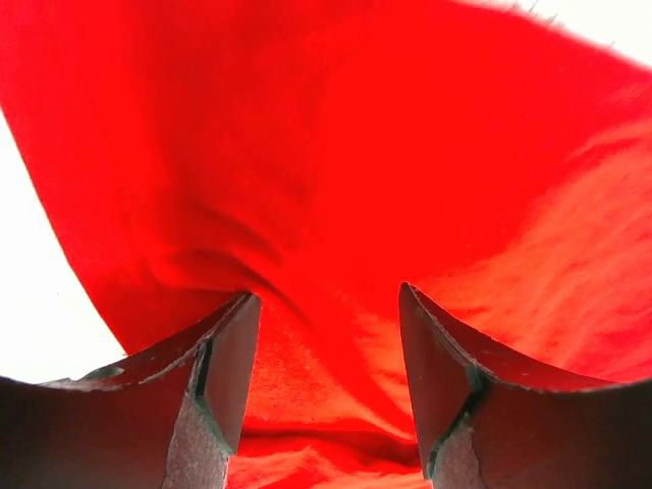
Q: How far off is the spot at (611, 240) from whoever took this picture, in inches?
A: 6.7
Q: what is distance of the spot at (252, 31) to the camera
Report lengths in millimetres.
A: 93
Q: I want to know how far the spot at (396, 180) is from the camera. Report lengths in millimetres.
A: 129
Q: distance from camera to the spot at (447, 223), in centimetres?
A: 14.5
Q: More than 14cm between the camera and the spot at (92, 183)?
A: no
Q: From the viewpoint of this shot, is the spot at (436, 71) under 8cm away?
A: no
